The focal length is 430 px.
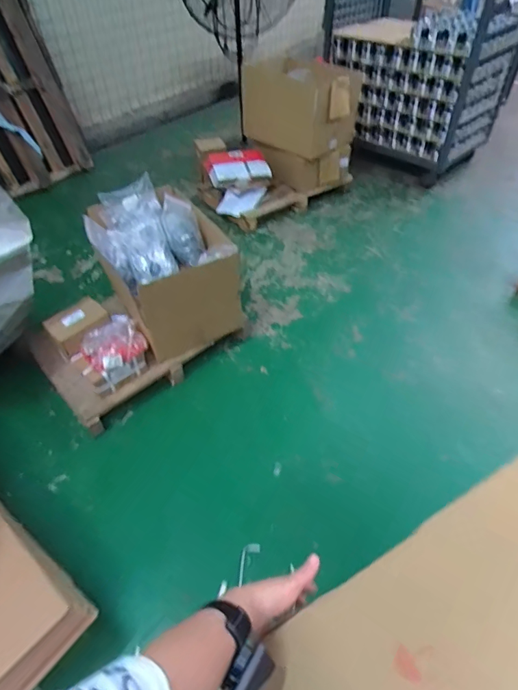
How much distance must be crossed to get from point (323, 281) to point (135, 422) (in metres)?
1.11

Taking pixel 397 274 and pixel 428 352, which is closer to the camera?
pixel 428 352

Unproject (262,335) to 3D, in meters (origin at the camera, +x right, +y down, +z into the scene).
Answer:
(0.013, -0.043, 1.884)

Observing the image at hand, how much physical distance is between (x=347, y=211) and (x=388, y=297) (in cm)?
79.8

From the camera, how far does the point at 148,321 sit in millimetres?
1610

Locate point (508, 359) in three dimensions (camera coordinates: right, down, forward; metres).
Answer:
(1.013, 0.057, 1.763)

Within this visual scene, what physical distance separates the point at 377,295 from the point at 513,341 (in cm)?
60.5

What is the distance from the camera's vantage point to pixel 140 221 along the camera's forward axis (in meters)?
1.84

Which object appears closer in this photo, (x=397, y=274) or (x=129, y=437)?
(x=129, y=437)

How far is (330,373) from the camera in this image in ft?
5.83

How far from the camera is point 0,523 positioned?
1.23 m

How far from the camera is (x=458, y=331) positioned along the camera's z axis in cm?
189.2

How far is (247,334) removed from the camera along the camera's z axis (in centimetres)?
187.3

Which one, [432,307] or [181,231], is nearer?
[181,231]

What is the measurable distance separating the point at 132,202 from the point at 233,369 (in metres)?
0.80

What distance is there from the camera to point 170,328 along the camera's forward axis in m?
1.65

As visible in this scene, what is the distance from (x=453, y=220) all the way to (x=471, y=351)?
3.295 ft

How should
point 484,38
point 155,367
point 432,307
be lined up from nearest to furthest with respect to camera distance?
point 155,367, point 432,307, point 484,38

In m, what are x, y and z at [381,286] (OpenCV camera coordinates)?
(0.597, -0.284, 2.104)

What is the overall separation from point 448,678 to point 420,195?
8.773 ft

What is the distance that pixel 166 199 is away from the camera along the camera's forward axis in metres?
1.77

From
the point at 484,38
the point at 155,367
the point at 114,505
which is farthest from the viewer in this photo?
the point at 484,38

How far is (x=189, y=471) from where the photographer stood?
1.59 metres
